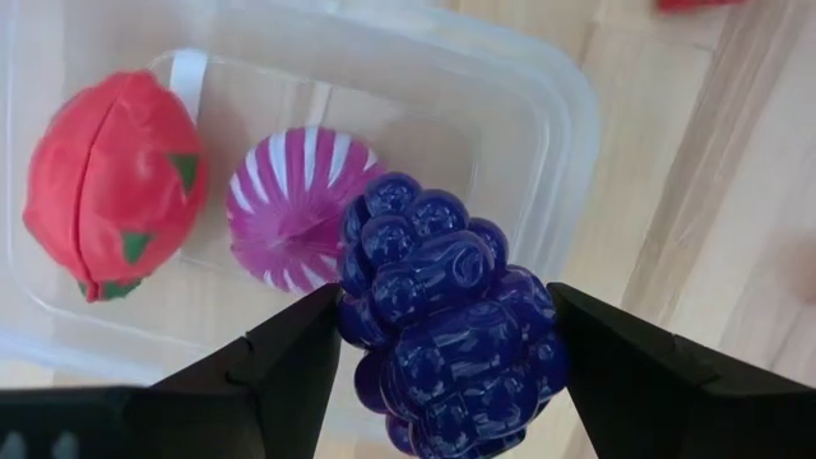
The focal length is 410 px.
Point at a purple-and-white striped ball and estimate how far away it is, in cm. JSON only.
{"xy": [310, 166], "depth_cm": 12.0}
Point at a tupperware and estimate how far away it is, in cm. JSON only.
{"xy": [463, 97], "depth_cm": 15.4}
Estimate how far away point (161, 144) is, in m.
0.124
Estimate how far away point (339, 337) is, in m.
0.097
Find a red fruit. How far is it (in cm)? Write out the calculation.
Position in the image: (117, 170)
Opposite edges: (42, 244), (189, 119)
Size in the image = √((189 - 42)² + (244 - 119)²) = 193 px
True size ≈ 5.7 cm
Distance = focal length × true size / size in the image = 410 × 5.7 / 193 = 12.1 cm
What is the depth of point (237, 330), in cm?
17.8
